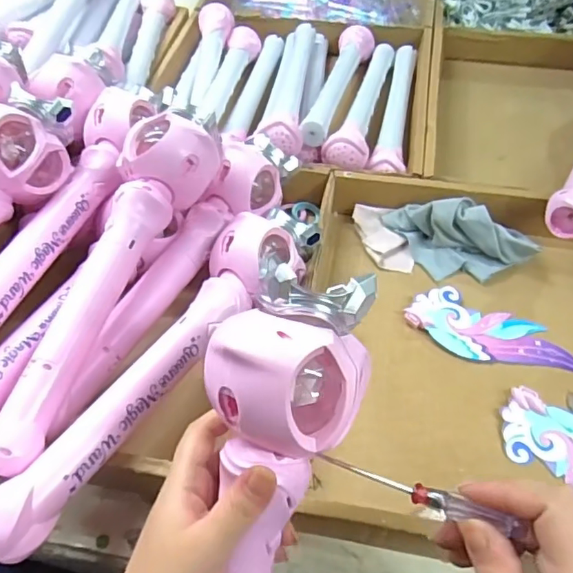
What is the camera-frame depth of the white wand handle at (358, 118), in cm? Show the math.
Edge pixels: (378, 44), (346, 169)
True span across the view ≈ 17.2 cm
Span in the image = sqrt((378 - 346)^2 + (169 - 44)^2) = 129 px
Focal length ≈ 530 px
Depth = focal length * true span / span in the image = 530 * 17.2 / 129 = 70.7 cm
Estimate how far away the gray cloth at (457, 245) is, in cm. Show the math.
Edge pixels: (363, 244), (538, 245)
True span across the view ≈ 19.2 cm
Span in the image = sqrt((538 - 363)^2 + (245 - 244)^2) = 175 px
Depth = focal length * true span / span in the image = 530 * 19.2 / 175 = 58.1 cm
